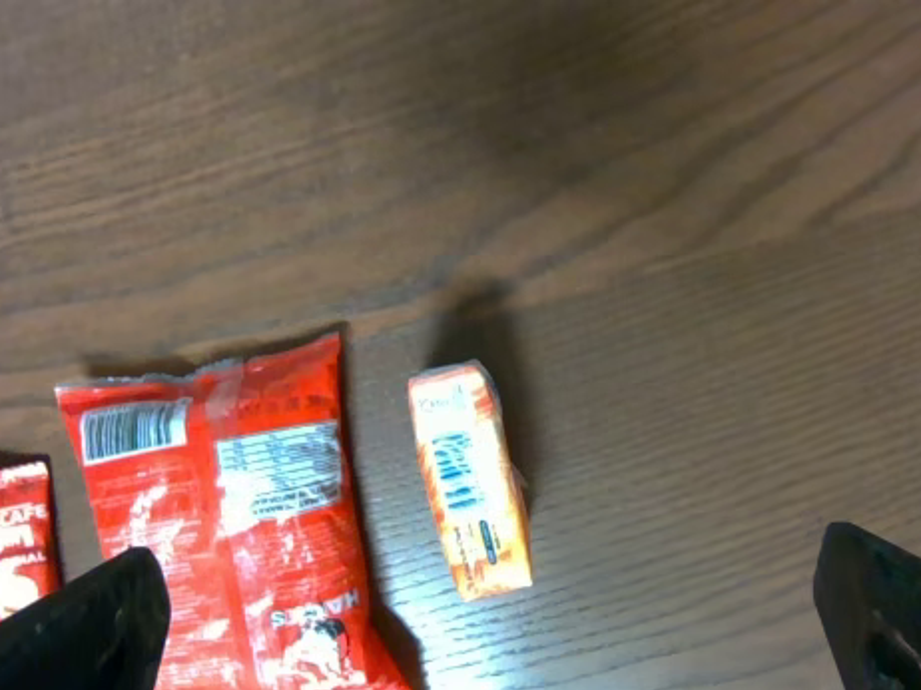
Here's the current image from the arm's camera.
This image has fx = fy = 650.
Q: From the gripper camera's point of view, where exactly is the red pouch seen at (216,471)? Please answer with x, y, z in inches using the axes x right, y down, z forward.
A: (-3.7, 1.6, 9.1)
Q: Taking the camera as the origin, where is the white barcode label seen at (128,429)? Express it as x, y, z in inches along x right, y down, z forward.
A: (-5.0, 1.1, 9.3)
